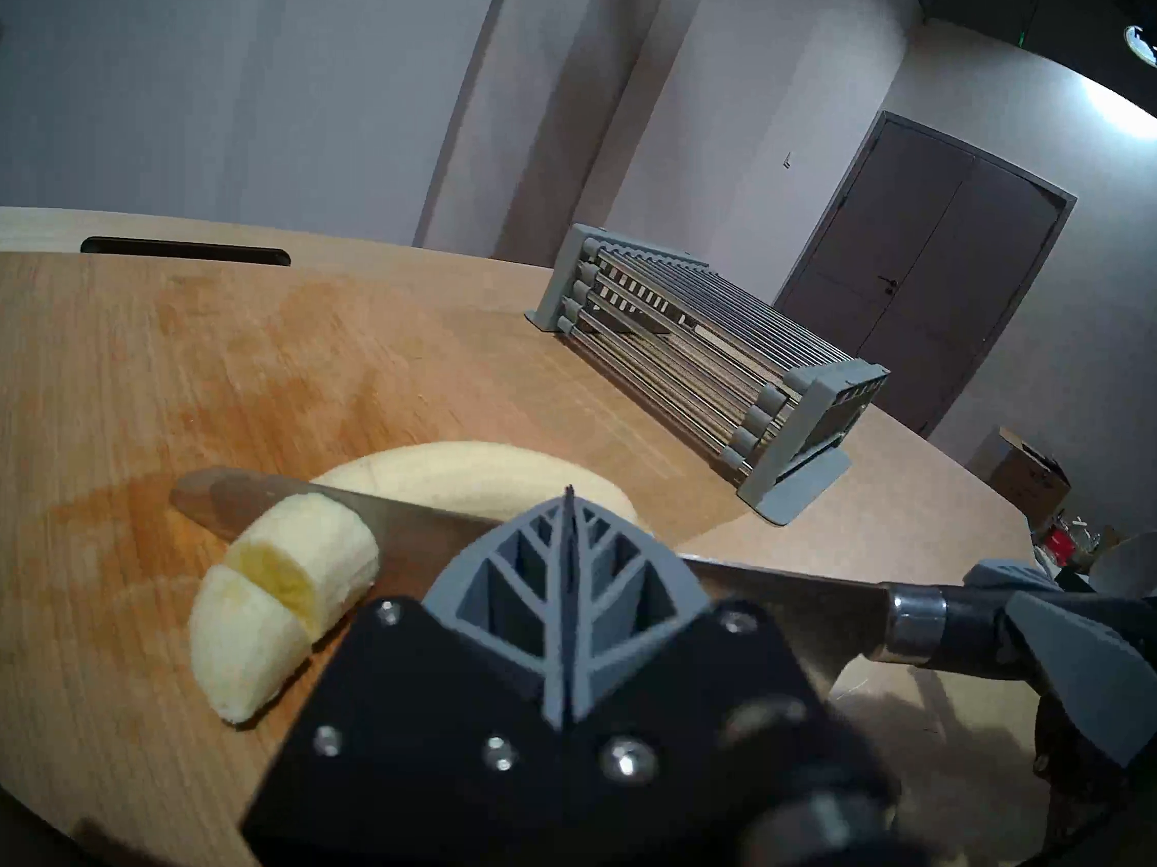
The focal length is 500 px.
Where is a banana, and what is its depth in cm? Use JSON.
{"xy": [306, 552], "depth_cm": 11.1}
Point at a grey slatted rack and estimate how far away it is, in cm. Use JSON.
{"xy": [748, 382], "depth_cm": 31.4}
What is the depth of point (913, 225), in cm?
348.9
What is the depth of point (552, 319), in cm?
40.6
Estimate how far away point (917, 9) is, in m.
3.241
